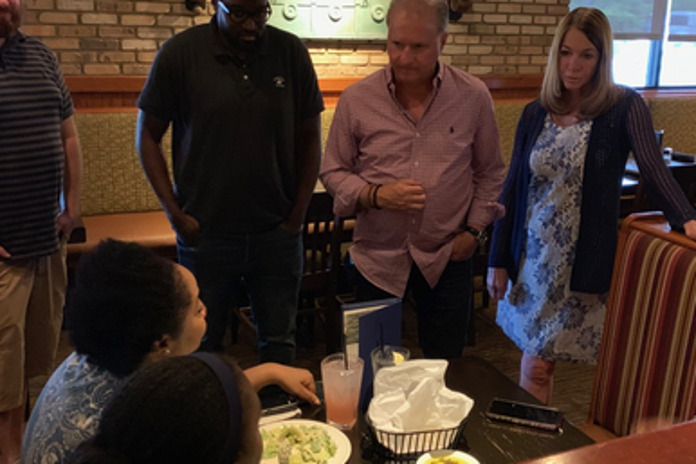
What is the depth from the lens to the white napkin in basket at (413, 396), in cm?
161.8
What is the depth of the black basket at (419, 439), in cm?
155.7
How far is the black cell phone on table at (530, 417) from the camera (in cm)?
168.3
